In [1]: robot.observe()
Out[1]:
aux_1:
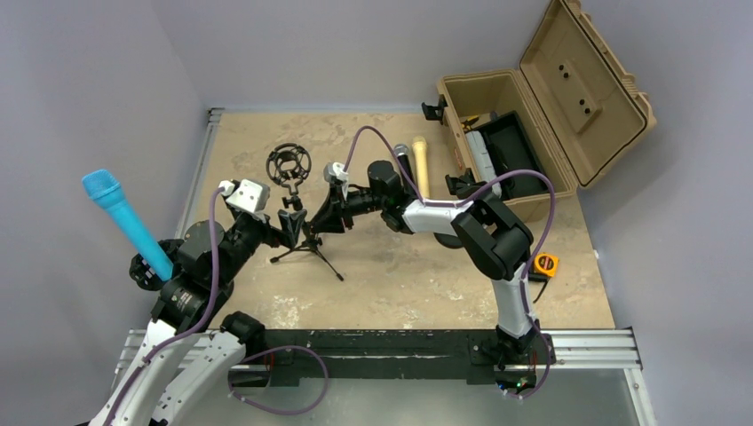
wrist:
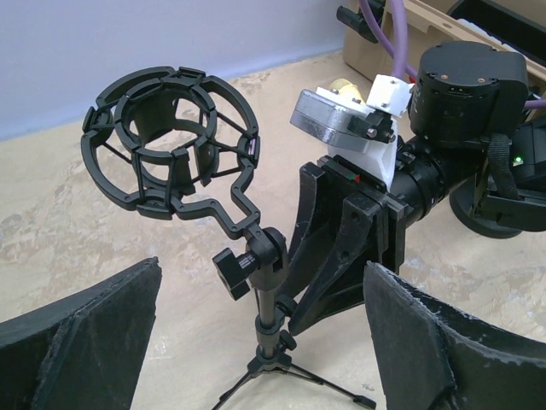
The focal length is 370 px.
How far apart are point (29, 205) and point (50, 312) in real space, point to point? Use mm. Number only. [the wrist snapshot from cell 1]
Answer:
523
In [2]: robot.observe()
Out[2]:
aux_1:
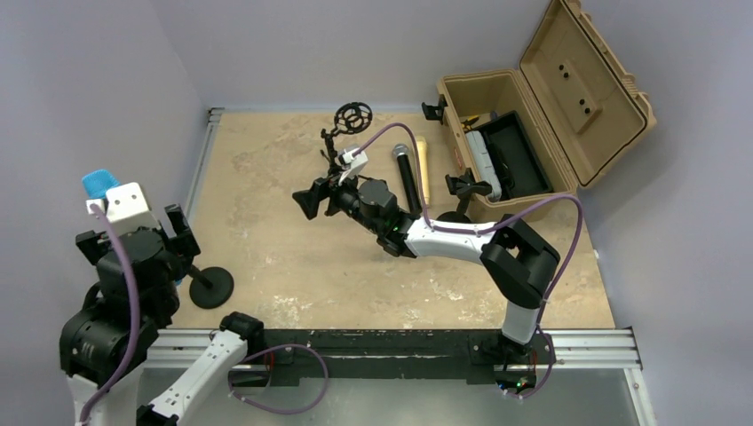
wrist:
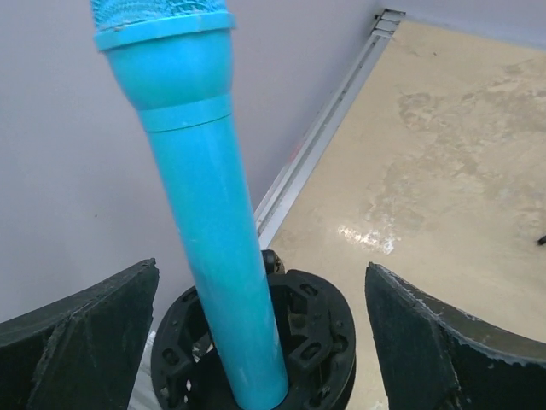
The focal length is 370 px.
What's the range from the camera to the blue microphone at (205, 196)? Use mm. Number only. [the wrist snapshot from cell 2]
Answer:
136
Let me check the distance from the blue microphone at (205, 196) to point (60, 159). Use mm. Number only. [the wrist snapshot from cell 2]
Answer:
207
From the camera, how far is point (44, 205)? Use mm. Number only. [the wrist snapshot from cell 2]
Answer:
289
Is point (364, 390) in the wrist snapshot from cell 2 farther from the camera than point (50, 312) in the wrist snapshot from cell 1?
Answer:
yep
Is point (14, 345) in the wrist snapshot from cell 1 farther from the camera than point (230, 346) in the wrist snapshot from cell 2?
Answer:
nope
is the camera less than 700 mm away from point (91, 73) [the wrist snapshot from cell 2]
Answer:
yep
